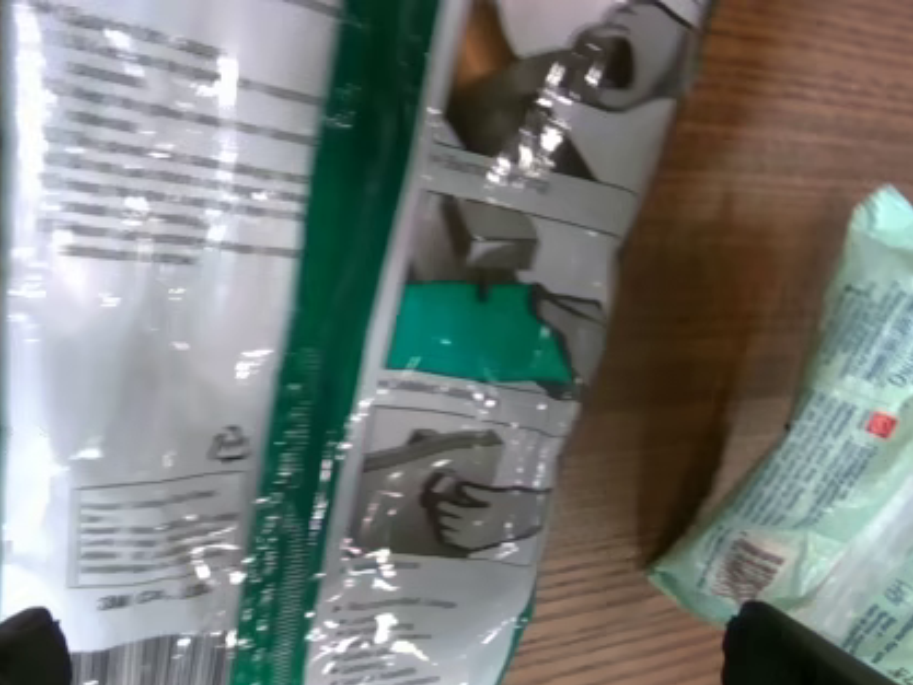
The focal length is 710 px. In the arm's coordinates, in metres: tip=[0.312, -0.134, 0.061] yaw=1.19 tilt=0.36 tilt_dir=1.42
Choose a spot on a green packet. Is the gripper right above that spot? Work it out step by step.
Green packet: at (905, 526)
Where the gripper would land: (291, 451)
Gap right in the image ≈ 0.140 m
Gap up in the image ≈ -0.024 m
Image right, in the arm's axes = (cos(yaw), sin(yaw)) = (cos(1.19), sin(1.19)) = (0.372, 0.928)
Image up, in the arm's axes = (-sin(yaw), cos(yaw)) = (-0.928, 0.372)
Move = gap right × image right + gap up × image up = 0.140 × (0.372, 0.928) + (-0.024) × (-0.928, 0.372) = (0.074, 0.121) m
Goal = tip + move = (0.312, -0.134) + (0.074, 0.121) = (0.386, -0.013) m
Distance to move = √(0.074² + 0.121²) = 0.142 m
Lined up (within 0.02 m)? 0.142 ≥ 0.02, so no
